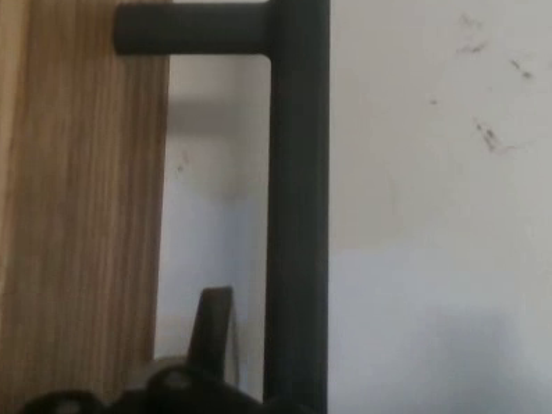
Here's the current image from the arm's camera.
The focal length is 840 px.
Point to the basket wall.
no basket wall visible
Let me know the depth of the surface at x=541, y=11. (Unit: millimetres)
269 mm
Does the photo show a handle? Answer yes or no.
yes
